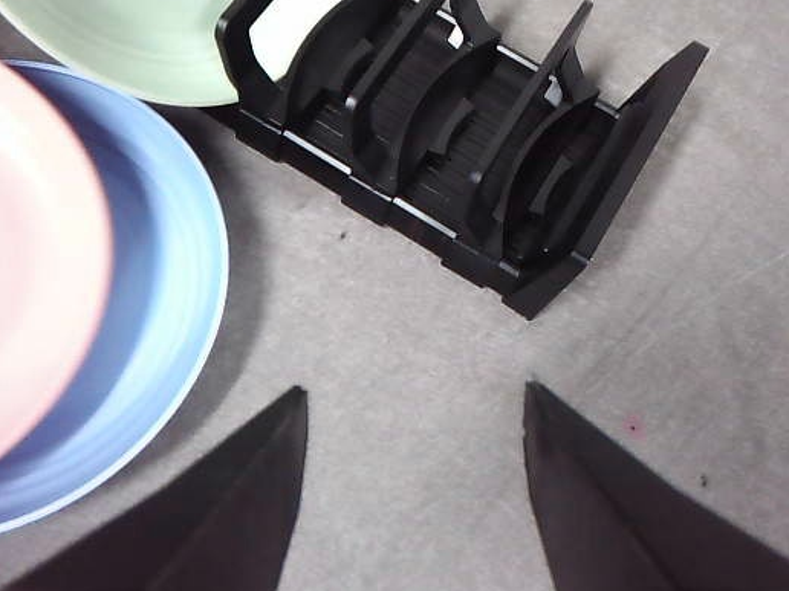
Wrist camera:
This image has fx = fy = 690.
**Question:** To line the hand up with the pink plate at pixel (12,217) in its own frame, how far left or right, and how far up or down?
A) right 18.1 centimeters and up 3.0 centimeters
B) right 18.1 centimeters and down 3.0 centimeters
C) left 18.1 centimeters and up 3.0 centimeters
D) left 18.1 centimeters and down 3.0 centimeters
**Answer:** D) left 18.1 centimeters and down 3.0 centimeters

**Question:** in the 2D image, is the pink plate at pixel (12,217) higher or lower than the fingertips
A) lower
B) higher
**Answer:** B) higher

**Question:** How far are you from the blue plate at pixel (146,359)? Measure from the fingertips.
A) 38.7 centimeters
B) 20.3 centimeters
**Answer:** B) 20.3 centimeters

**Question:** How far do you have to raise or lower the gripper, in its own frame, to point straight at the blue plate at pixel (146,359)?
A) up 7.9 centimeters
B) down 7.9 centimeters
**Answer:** B) down 7.9 centimeters

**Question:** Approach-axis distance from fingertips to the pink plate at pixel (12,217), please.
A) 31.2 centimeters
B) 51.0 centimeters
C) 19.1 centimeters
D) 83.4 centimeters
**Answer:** C) 19.1 centimeters

